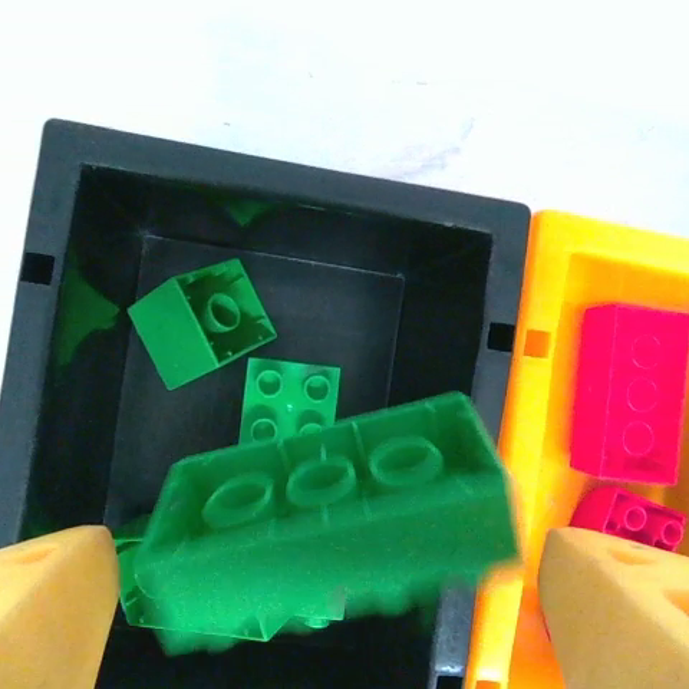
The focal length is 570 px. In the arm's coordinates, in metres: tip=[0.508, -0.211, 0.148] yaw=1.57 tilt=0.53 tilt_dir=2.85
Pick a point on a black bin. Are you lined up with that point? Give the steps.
Black bin: pixel (277, 172)
Spot straight below the gripper: (275, 456)
Error right in the image ≈ -0.005 m
Error up in the image ≈ 0.079 m
Image right, in the arm's axes = (cos(yaw), sin(yaw)) = (cos(1.57), sin(1.57)) = (0.001, 1.000)
Image up, in the arm's axes = (-sin(yaw), cos(yaw)) = (-1.000, 0.001)
Move = error right * image right + error up * image up = -0.005 * (0.001, 1.000) + 0.079 * (-1.000, 0.001) = (-0.079, -0.005) m
Goal = tip + move = (0.508, -0.211) + (-0.079, -0.005) = (0.429, -0.216) m
Length of the move = sqrt((-0.079)^2 + (-0.005)^2) = 0.079 m
Lined up (within 0.02 m)? 0.079 >= 0.02, so no
